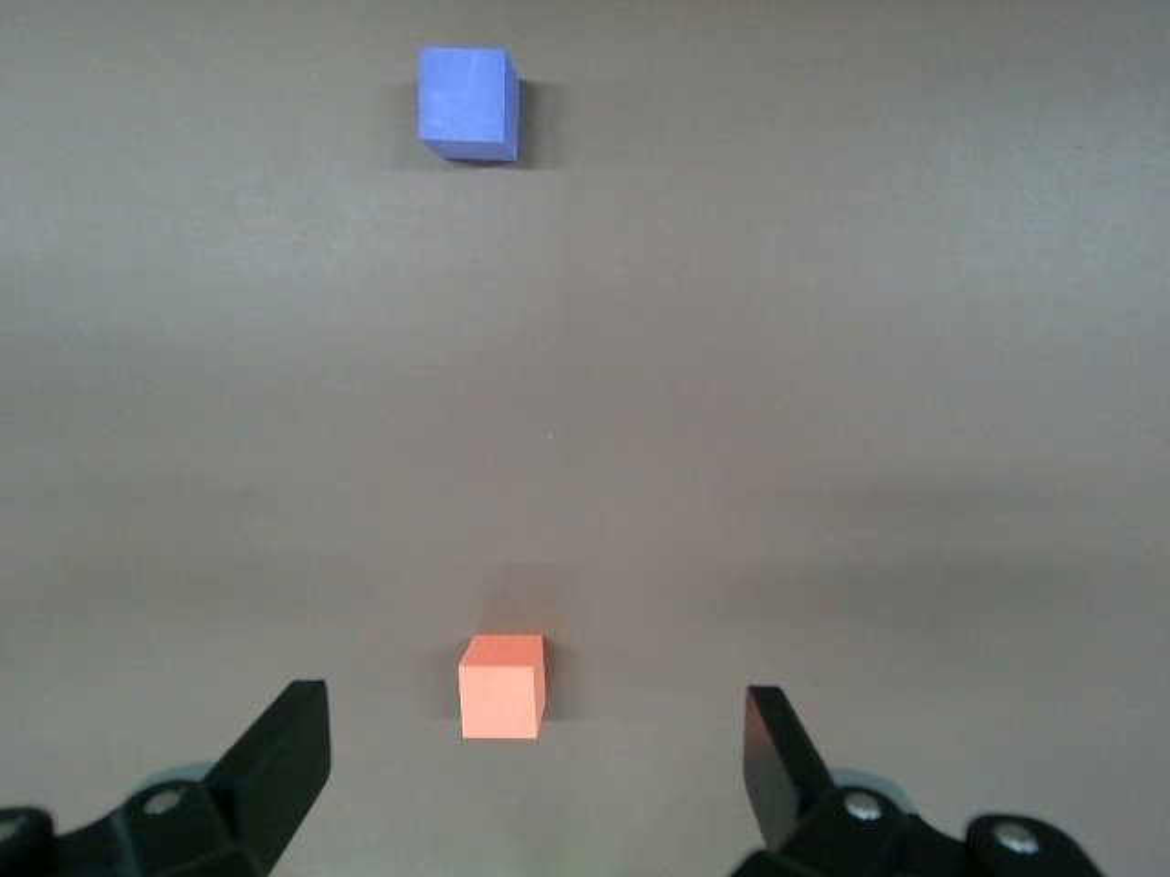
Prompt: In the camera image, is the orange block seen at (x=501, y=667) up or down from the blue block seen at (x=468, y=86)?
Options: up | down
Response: down

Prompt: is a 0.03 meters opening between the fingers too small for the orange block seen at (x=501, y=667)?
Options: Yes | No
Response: Yes

